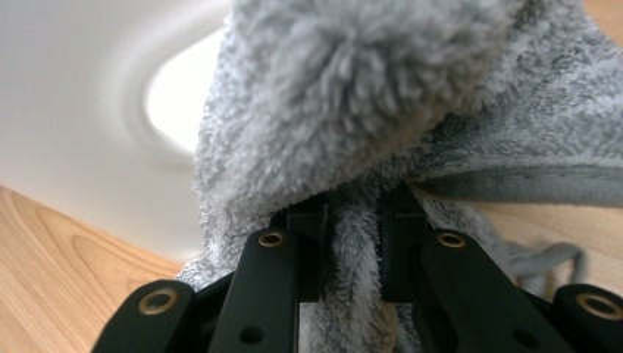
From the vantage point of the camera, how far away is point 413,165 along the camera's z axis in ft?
0.30

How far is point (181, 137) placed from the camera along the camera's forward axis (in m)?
0.22

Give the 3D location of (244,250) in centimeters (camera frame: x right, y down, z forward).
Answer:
(-1.5, 1.6, 7.0)

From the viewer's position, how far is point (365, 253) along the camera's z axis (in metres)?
0.08

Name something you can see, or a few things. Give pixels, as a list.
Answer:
- towel (382, 133)

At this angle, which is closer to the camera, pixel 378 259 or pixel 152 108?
pixel 378 259

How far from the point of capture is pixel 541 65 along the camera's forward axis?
0.08 meters

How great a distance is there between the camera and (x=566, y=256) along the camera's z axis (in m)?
0.13

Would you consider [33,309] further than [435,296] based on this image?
Yes

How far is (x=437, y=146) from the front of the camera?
0.298 feet

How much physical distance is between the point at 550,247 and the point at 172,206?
18.8cm

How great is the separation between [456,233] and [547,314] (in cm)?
2.2

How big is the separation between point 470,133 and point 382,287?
48 millimetres

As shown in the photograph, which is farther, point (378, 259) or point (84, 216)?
point (84, 216)

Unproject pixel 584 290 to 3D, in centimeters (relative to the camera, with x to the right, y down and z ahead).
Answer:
(5.0, 2.1, 5.8)

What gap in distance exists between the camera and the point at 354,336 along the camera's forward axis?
0.264 feet

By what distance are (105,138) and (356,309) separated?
0.742 ft

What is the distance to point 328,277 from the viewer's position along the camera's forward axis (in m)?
0.08
